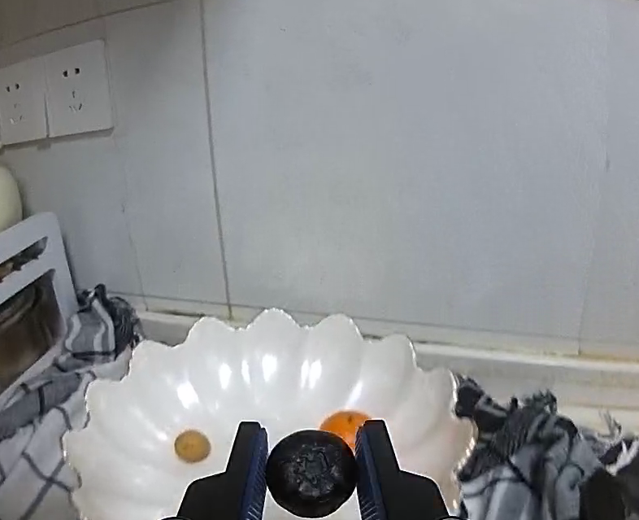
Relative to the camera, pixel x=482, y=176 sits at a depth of 382 mm.
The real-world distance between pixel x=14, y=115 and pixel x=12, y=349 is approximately 257 mm.
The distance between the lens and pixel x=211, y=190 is 451 mm.
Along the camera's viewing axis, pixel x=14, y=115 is 470 mm out.
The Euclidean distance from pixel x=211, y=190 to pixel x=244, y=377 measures 172 mm.
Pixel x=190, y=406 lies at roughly 403 mm from the camera.
